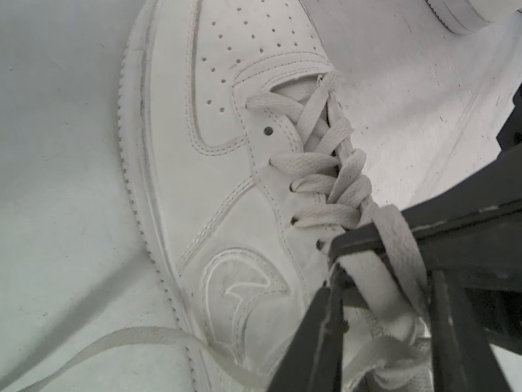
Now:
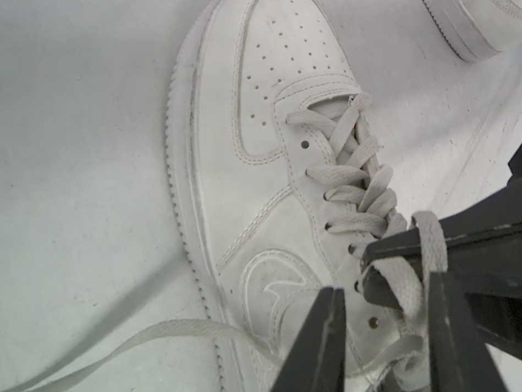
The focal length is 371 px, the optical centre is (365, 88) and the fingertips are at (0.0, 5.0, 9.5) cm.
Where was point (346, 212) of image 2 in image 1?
[314, 204]
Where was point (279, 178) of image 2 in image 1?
[240, 169]
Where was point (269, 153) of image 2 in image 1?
[228, 142]
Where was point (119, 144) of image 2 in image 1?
[64, 139]
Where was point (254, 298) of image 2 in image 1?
[215, 301]
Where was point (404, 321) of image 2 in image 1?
[377, 322]
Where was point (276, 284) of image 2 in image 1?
[238, 286]
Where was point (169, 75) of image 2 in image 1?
[119, 60]
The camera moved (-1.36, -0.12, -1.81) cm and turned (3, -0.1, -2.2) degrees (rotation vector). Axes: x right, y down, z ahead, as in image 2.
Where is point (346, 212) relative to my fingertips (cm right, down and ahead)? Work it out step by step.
Same point in image 1: (314, 204)
Lens distortion: small
Corrected for the turn = (314, 204) rotated by (-3, 0.1, 2.2) degrees = (309, 224)
Disparity in x = 309 - 346 = -37 px
Pixels from centre = 309 - 365 = -56 px
Depth = (focal length * move right - pixels from centre * move ahead) / disparity = (371 * (-1.36) - (-56) * (-1.81)) / (-37) = (-504.56 - 101.36) / (-37) = -605.92 / (-37) = 16.4 cm
Right of the camera ~ -0.9 cm
Down from the camera ~ 5.1 cm
From the fingertips = (right, down, depth) - fingertips = (-0.9, 5.1, 16.4) - (0.0, 5.0, 9.5) = (-0.9, 0.1, 6.9) cm
Between the fingers? no
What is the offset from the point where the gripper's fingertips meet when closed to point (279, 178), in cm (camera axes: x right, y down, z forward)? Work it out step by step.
Same point in image 1: (240, 169)
Lens distortion: small
Corrected for the turn = (240, 169) rotated by (-3, 0.1, 2.2) degrees = (236, 185)
Disparity in x = 236 - 279 = -43 px
Pixels from centre = 236 - 365 = -129 px
Depth = (focal length * move right - pixels from centre * move ahead) / disparity = (371 * (-1.36) - (-129) * (-1.81)) / (-43) = (-504.56 - 233.49) / (-43) = -738.05 / (-43) = 17.2 cm
Right of the camera ~ -4.0 cm
Down from the camera ~ 3.9 cm
From the fingertips = (right, down, depth) - fingertips = (-4.0, 3.9, 17.2) - (0.0, 5.0, 9.5) = (-4.0, -1.1, 7.7) cm
Between the fingers? no
